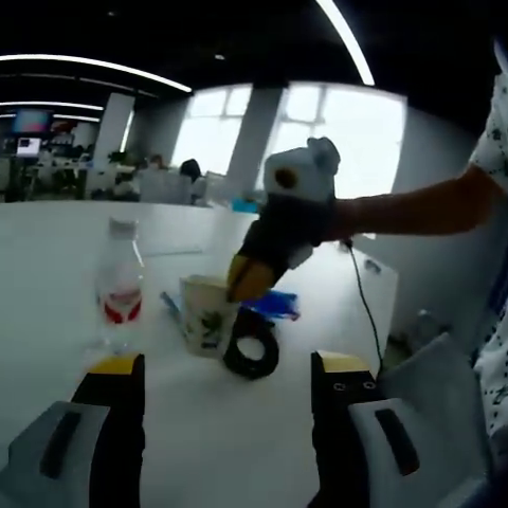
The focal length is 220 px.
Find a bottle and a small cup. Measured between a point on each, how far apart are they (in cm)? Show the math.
Bottle: pixel (121, 267), depth: about 20.8 cm
Small cup: pixel (207, 312), depth: about 21.4 cm
Gap in the image plane: about 9.7 cm
Depth gap = 21.4 - 20.8 = 0.6 cm
Distance = sqrt(gap in the image plane^2 + depth gap^2) = sqrt(9.7^2 + 0.6^2) = 9.7 cm
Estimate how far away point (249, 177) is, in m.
3.004
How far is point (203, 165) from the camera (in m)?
3.650
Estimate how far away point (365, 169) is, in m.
1.974
